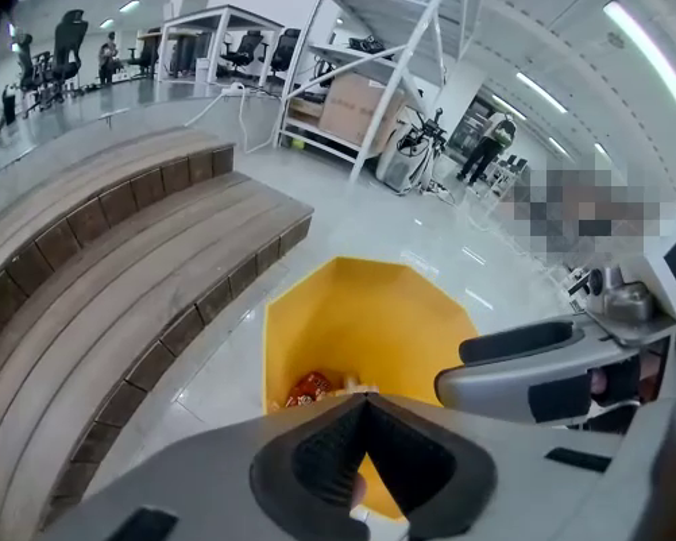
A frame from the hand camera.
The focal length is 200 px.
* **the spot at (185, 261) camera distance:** 369 mm
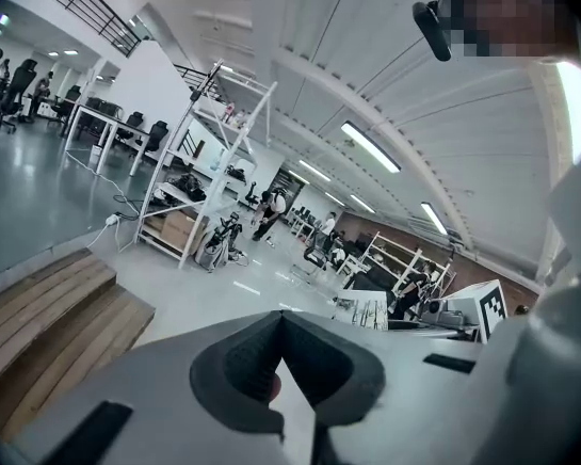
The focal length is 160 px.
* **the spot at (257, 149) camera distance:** 4660 mm
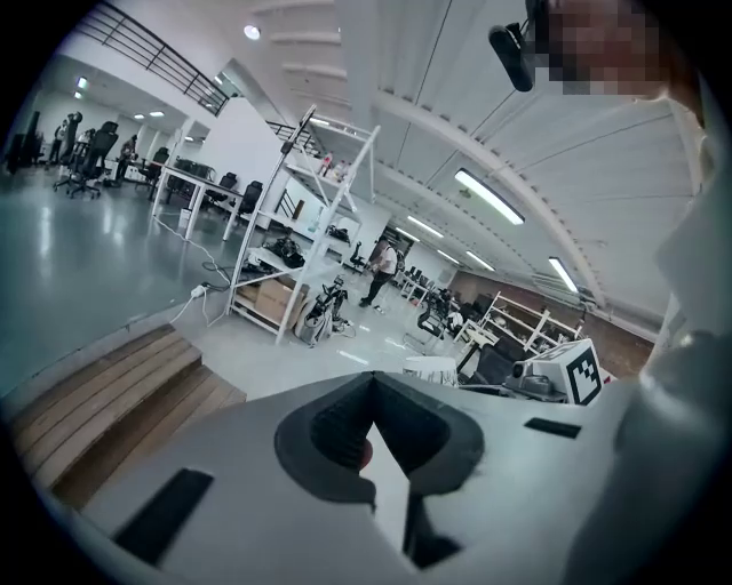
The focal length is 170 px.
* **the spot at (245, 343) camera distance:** 1229 mm
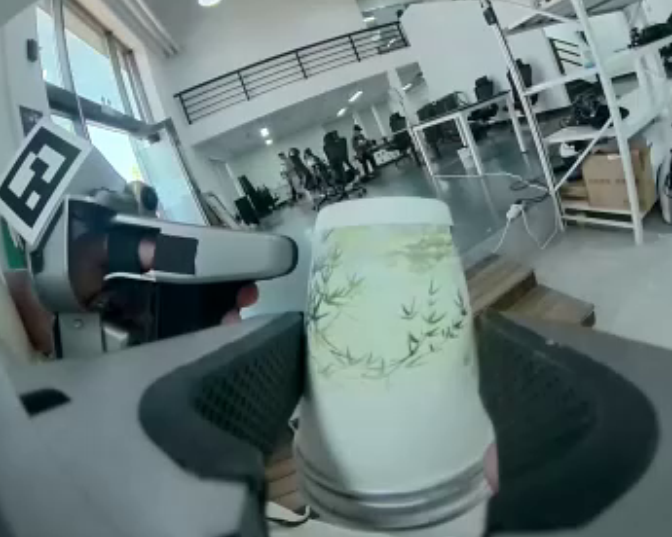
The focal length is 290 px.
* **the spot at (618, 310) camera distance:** 1012 mm
